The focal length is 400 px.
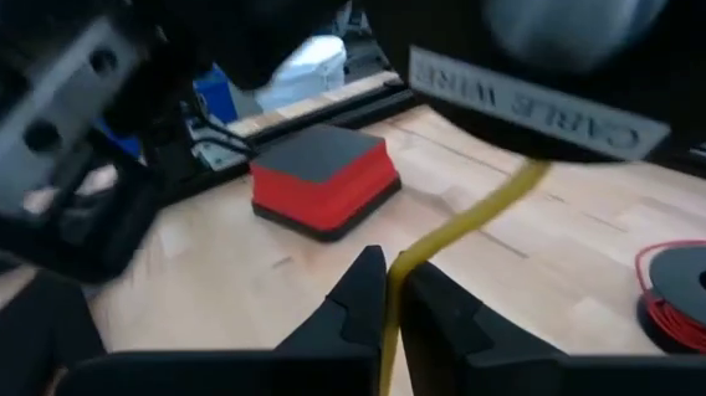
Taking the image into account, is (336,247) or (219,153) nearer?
(336,247)

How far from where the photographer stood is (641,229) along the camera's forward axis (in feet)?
0.977

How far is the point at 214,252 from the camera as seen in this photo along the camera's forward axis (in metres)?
0.356

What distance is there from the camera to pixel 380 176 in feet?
1.224

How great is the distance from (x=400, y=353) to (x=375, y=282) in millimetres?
178

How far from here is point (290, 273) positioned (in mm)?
318

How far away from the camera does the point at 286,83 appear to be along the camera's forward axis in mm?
1498

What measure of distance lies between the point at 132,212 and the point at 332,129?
325 millimetres

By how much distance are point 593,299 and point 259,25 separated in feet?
0.839

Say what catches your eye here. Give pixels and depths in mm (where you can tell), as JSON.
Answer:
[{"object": "yellow cord", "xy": [451, 237]}, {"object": "table", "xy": [551, 257], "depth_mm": 288}]

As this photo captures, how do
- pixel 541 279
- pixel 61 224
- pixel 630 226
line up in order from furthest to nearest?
pixel 630 226 > pixel 541 279 > pixel 61 224

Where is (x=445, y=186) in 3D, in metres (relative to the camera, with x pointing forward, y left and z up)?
(0.386, -0.089, 0.011)

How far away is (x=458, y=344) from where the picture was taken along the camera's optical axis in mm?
62

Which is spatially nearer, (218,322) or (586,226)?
(218,322)

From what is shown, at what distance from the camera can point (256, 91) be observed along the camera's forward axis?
105 mm

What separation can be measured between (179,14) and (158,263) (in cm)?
31.4

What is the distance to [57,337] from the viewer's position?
27.6 cm

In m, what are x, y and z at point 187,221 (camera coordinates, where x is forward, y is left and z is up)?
(0.407, 0.168, -0.024)
